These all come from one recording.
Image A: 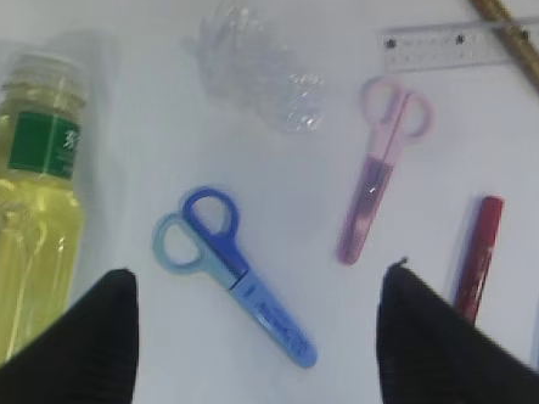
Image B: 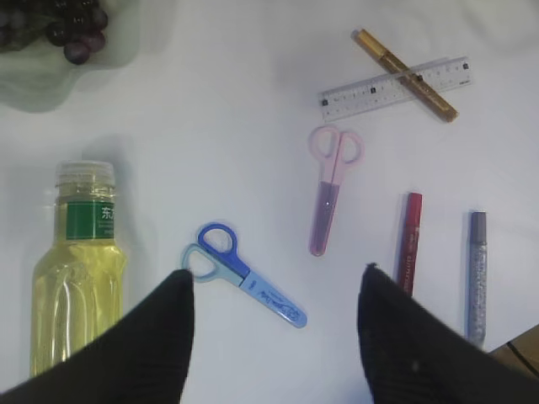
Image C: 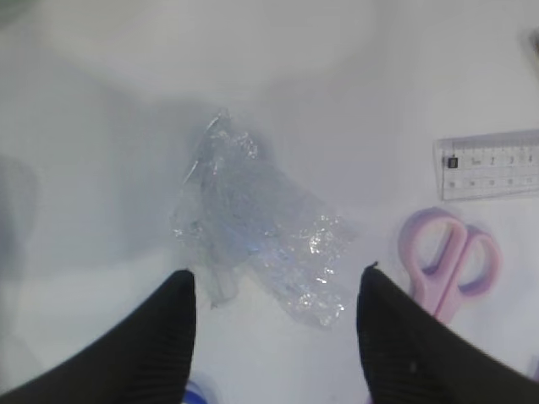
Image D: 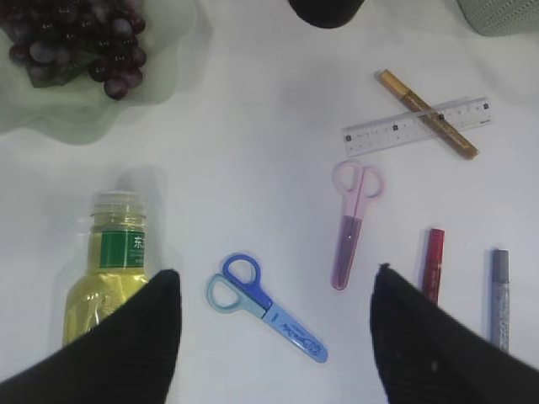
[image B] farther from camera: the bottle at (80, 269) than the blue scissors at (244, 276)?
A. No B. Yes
A
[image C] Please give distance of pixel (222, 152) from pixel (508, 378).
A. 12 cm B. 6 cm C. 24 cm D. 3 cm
A
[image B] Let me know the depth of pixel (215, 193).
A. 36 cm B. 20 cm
A
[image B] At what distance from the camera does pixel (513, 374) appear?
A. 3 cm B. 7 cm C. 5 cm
B
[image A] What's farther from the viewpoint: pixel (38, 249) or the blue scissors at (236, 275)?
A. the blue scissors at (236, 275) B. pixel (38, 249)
A
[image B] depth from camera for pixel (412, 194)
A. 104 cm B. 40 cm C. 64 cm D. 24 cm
B
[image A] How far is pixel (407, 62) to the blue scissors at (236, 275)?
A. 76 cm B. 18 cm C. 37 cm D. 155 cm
B
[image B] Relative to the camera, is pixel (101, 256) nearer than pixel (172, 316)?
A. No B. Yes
A
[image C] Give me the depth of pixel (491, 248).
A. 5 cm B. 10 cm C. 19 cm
C
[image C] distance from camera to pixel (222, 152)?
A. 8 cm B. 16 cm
B
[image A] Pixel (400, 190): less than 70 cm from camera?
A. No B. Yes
B
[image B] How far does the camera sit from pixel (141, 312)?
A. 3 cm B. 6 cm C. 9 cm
C
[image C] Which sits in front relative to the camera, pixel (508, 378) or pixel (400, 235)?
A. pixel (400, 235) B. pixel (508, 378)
B
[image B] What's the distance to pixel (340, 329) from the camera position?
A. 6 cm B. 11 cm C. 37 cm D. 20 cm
C
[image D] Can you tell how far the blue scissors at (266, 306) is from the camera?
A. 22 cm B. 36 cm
B
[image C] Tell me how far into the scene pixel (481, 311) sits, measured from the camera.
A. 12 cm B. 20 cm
B
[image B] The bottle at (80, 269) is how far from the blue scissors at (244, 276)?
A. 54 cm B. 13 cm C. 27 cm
B
